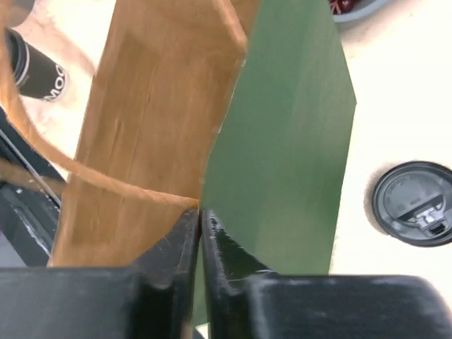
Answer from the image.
**How far forward until the jaws are level with the black lid located at [412, 197]?**
Approx. 126 millimeters.

**Should you shift left or right to be lined up with the black lid located at [412, 197]?**
Right.

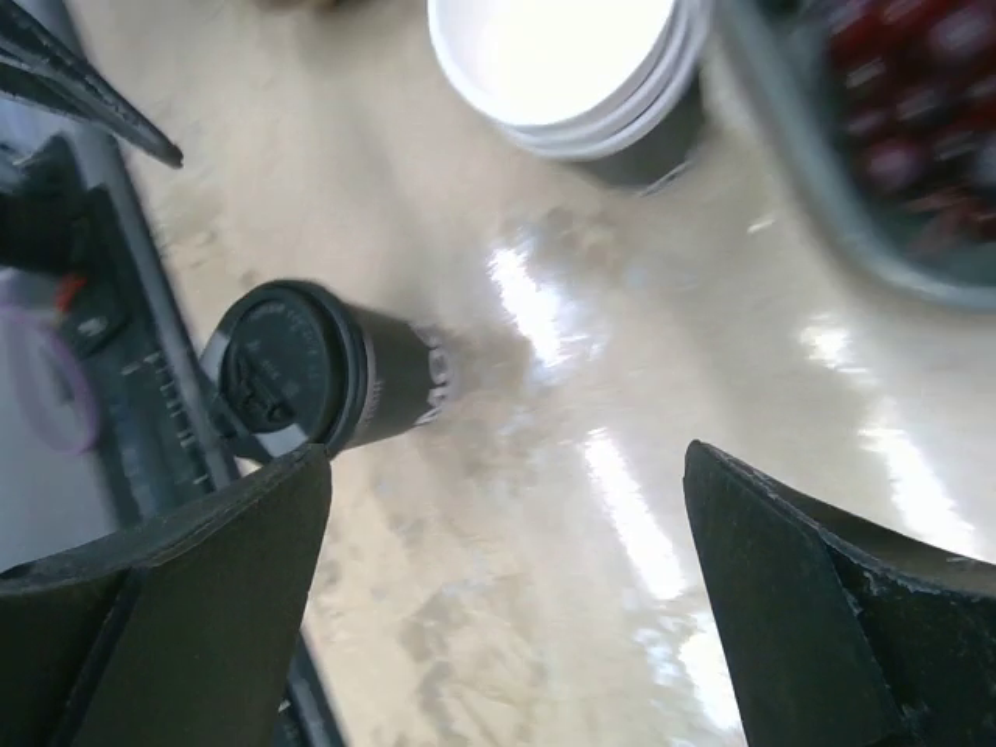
**How far forward until the jaws are level with the dark fruit tray located at [866, 232]?**
Approx. 102 millimeters.

**Should you shift left or right to be lined up with the dark fruit tray located at [866, 232]?**
Right.

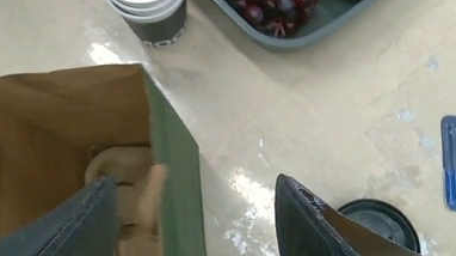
**How far forward until the jaws are level with the black lid located at [379, 217]?**
Approx. 155 millimeters.

**Should you shift left or right to be lined up with the black lid located at [379, 217]?**
Right.

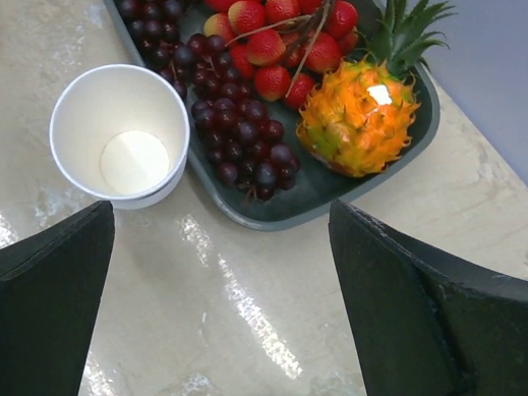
**How far forward until the jaws are level with the dark fruit tray located at [312, 179]?**
Approx. 177 millimeters.

**Should you shift left or right to be lined up with the dark fruit tray located at [312, 179]?**
Right.

